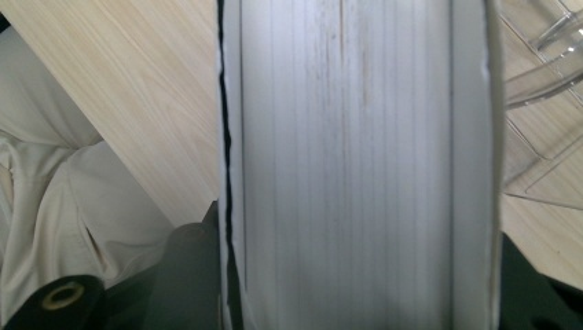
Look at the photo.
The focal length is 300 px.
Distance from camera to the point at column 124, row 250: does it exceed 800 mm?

no

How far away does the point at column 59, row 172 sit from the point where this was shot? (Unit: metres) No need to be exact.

0.38 m

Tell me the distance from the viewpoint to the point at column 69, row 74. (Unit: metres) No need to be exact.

0.30 m

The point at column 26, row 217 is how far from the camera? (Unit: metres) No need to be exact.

0.35 m

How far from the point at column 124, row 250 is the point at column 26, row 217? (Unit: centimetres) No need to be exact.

12 cm

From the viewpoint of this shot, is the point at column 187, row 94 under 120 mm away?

no

